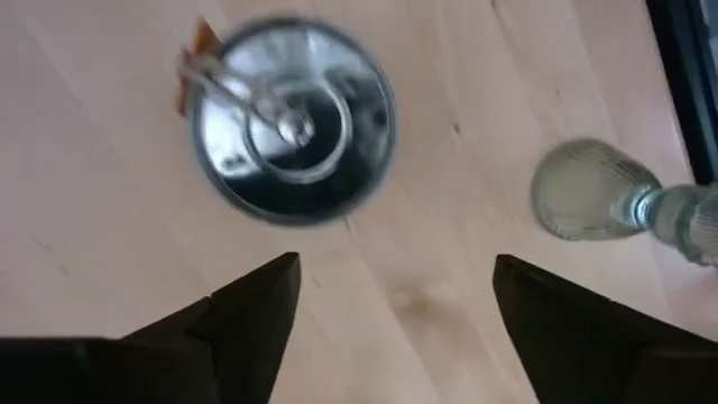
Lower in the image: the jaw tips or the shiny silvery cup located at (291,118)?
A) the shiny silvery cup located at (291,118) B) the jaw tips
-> B) the jaw tips
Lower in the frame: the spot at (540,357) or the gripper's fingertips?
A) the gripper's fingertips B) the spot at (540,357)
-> B) the spot at (540,357)
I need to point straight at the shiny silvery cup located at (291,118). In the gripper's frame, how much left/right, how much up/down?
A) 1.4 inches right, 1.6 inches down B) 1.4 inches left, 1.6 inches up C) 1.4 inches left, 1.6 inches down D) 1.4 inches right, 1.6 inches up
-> B) 1.4 inches left, 1.6 inches up
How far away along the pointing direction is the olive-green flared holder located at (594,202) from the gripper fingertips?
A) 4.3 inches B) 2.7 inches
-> A) 4.3 inches
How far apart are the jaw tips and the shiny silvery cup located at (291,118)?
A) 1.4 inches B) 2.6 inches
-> B) 2.6 inches
